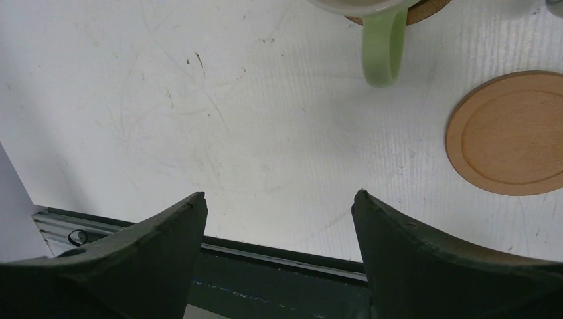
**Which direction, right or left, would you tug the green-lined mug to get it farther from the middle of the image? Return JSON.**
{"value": "right"}

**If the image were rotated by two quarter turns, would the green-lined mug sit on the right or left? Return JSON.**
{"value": "left"}

